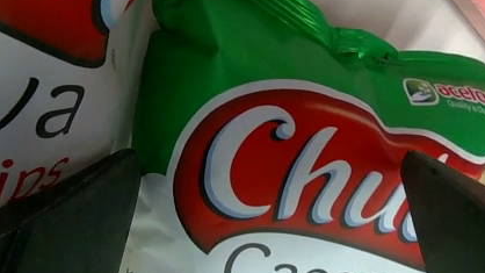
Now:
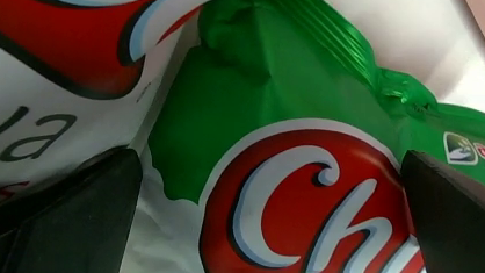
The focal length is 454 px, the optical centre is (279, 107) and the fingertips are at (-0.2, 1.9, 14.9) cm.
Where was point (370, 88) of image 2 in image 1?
[325, 47]
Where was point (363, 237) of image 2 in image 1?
[325, 180]
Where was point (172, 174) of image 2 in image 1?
[144, 150]
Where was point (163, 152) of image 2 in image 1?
[136, 134]
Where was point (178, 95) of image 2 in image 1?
[145, 81]
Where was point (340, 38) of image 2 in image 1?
[287, 5]
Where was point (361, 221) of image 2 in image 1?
[321, 166]
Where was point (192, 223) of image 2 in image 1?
[165, 192]
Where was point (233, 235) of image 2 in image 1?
[207, 195]
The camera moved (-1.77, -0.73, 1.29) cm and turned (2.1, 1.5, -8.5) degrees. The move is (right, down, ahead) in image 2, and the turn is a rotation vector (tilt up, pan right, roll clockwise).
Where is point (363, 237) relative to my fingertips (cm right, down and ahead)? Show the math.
In image 1: (325, 180)
Lens distortion: small
Without the rotation = (325, 180) rotated by (-2.1, -1.5, 8.5) degrees = (301, 202)
Parallax in x = 301 - 363 = -62 px
Pixels from centre = 301 - 279 = 22 px
Depth = (focal length * move right - pixels from centre * move ahead) / parallax = (454 * (-1.77) - 22 * 1.29) / (-62) = (-803.58 - 28.38) / (-62) = -831.96 / (-62) = 13.4 cm
Right of the camera = (x - centre x) * depth / focal length = (363 - 279) * 13.4 / 454 = 2.5 cm
Down from the camera = (y - centre y) * depth / focal length = (237 - 107) * 13.4 / 454 = 3.8 cm
Offset = (right, down, depth) - fingertips = (2.5, 3.8, 13.4) - (-0.2, 1.9, 14.9) = (2.7, 1.9, -1.5) cm
Is that point where the fingertips would close? maybe
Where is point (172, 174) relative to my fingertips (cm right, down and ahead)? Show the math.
In image 1: (144, 150)
Lens distortion: small
Without the rotation = (144, 150) rotated by (-2.1, -1.5, 8.5) degrees = (124, 146)
Parallax in x = 124 - 172 = -48 px
Pixels from centre = 124 - 279 = -155 px
Depth = (focal length * move right - pixels from centre * move ahead) / parallax = (454 * (-1.77) - (-155) * 1.29) / (-48) = (-803.58 - (-199.95)) / (-48) = -603.63 / (-48) = 12.6 cm
Right of the camera = (x - centre x) * depth / focal length = (172 - 279) * 12.6 / 454 = -3.0 cm
Down from the camera = (y - centre y) * depth / focal length = (174 - 107) * 12.6 / 454 = 1.9 cm
Offset = (right, down, depth) - fingertips = (-3.0, 1.9, 12.6) - (-0.2, 1.9, 14.9) = (-2.8, 0.0, -2.3) cm
Is that point where the fingertips would close? maybe
